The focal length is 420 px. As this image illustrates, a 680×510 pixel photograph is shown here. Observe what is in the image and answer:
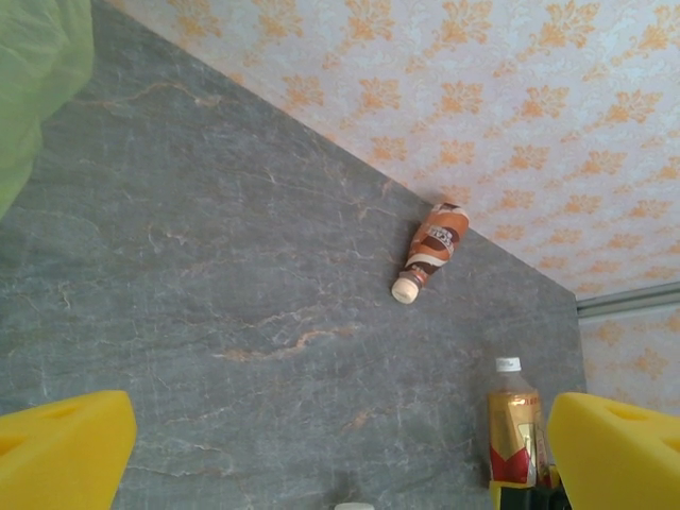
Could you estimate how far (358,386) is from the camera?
483 millimetres

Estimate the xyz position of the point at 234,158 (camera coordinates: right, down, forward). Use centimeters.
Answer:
(-11.3, -10.9, 46.9)

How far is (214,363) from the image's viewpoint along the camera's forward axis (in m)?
0.390

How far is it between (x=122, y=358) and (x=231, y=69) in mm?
346

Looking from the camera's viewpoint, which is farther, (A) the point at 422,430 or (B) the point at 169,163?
(A) the point at 422,430

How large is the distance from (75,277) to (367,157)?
15.64 inches

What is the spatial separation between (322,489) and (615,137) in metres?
0.529

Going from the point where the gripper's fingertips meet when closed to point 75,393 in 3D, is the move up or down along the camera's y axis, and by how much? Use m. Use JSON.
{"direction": "down", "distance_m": 0.072}

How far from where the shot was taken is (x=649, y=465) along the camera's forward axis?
65mm

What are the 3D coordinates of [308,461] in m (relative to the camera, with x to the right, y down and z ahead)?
(-0.026, 0.207, 0.419)

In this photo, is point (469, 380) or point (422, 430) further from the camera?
point (469, 380)

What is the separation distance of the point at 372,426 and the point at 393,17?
440 millimetres

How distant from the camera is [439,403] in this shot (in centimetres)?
55.3

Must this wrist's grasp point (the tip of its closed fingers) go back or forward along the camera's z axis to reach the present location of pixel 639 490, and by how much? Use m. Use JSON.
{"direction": "back", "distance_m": 0.026}

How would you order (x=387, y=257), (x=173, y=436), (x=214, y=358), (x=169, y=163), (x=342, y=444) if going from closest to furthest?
1. (x=173, y=436)
2. (x=214, y=358)
3. (x=169, y=163)
4. (x=342, y=444)
5. (x=387, y=257)

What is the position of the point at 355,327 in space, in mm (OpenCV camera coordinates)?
(25, 86, 504)

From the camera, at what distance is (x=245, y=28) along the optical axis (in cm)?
44.9

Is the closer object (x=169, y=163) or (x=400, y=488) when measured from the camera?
(x=169, y=163)

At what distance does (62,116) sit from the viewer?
1.213 feet

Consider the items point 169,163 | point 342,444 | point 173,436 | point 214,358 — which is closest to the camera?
point 173,436

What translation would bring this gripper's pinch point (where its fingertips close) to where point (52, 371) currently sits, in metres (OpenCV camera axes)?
(-0.216, 0.053, 0.222)

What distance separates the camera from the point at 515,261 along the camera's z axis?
78.0cm

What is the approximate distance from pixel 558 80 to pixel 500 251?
0.359 meters

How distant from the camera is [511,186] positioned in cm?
61.4

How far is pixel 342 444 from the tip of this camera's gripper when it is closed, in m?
0.392

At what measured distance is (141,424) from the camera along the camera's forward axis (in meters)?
0.341

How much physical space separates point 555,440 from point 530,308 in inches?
29.20
